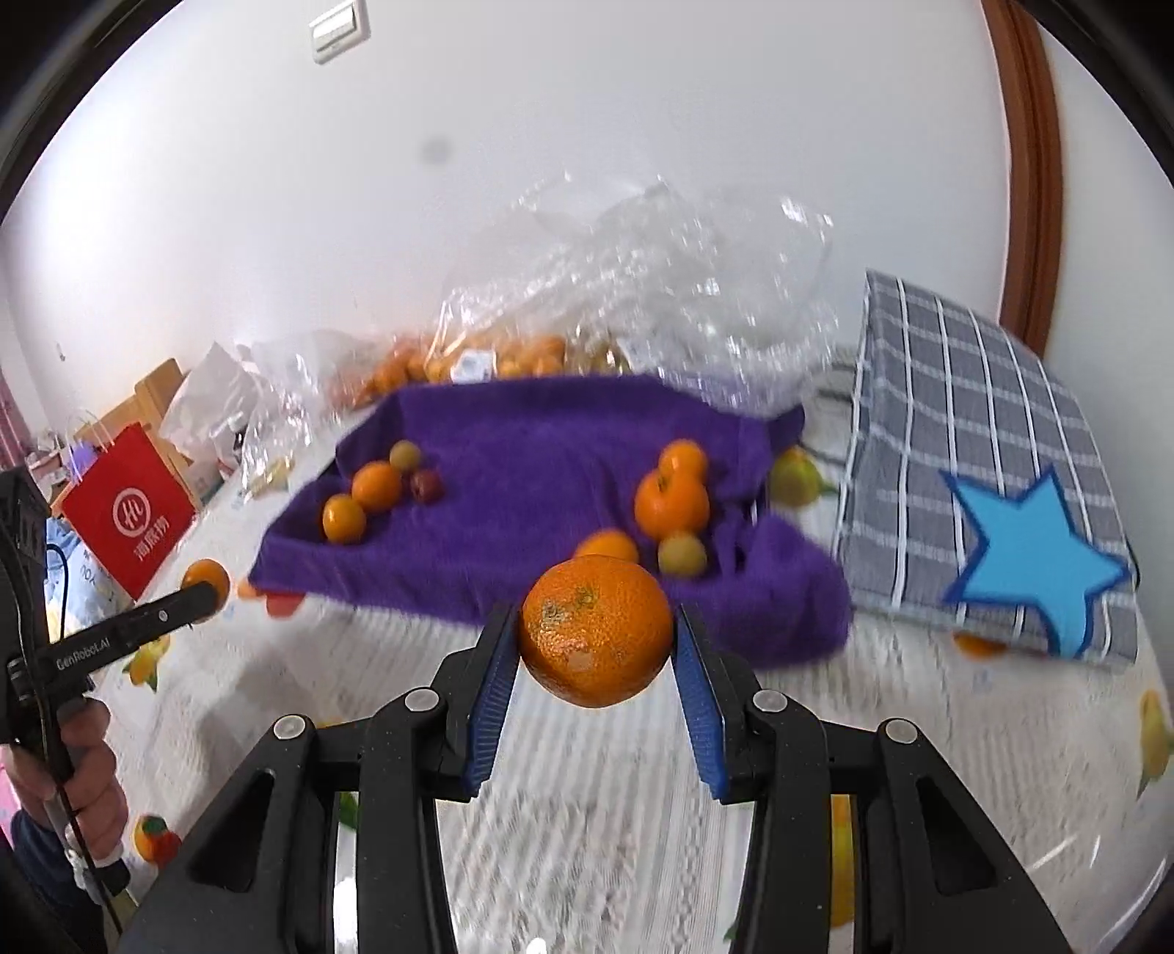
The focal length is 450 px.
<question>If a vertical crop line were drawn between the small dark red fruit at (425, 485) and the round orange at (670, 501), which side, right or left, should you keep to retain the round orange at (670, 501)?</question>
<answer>right</answer>
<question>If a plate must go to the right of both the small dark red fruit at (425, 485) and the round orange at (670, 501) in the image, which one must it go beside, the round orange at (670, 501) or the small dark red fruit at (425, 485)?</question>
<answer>the round orange</answer>
